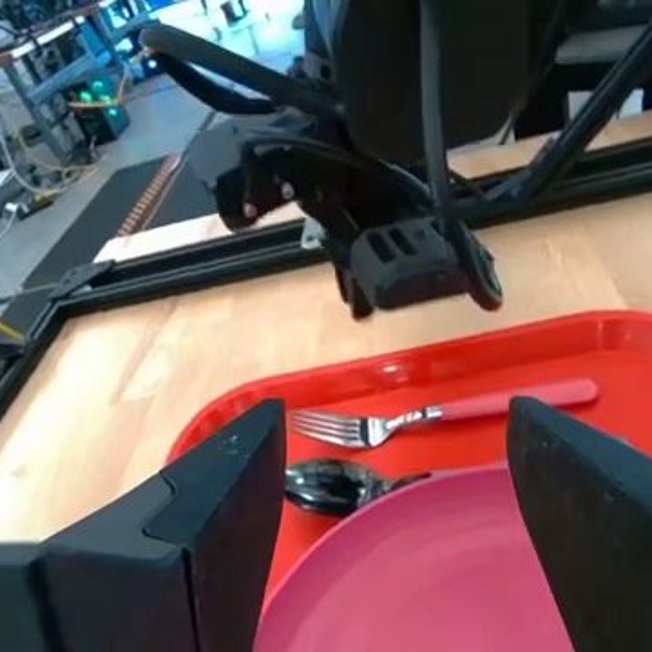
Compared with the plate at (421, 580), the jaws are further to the left in the image.
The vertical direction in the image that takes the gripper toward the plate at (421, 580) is down.
